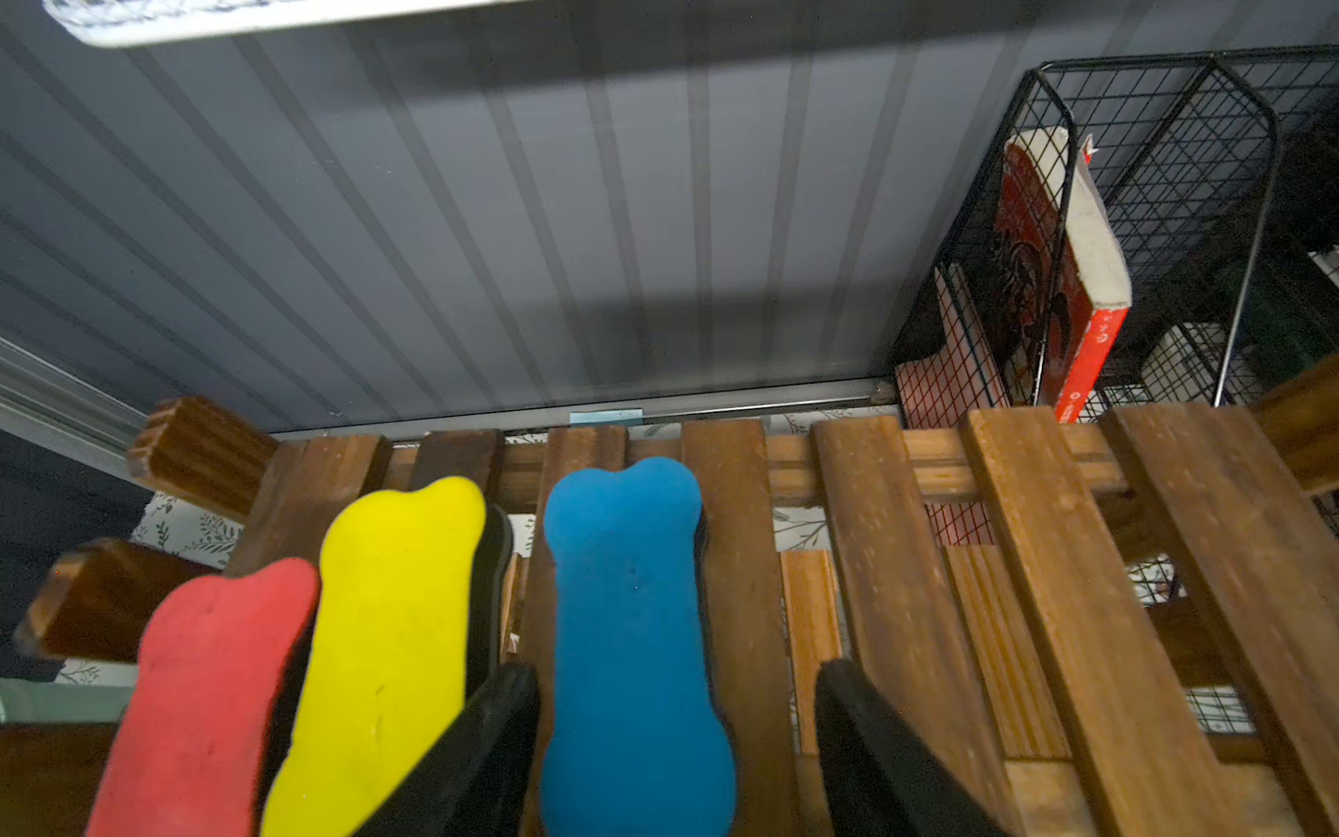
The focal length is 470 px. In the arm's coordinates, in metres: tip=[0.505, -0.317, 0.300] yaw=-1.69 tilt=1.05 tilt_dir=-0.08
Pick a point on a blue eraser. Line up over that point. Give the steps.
Blue eraser: at (631, 615)
Where the gripper would land: (668, 683)
Offset right in the picture ≈ -0.007 m
Offset up in the picture ≈ 0.011 m
Picture right, in the arm's axes = (cos(yaw), sin(yaw)) = (cos(-1.69), sin(-1.69)) = (-0.119, -0.993)
Picture up, in the arm's axes = (-sin(yaw), cos(yaw)) = (0.993, -0.119)
Move = offset right × picture right + offset up × picture up = -0.007 × (-0.119, -0.993) + 0.011 × (0.993, -0.119) = (0.012, 0.006) m
Target = tip + move = (0.505, -0.317) + (0.012, 0.006) = (0.517, -0.311) m
Length of the move = √(0.012² + 0.006²) = 0.013 m
Lined up before the move (within 0.02 m)? 0.013 < 0.02, so yes
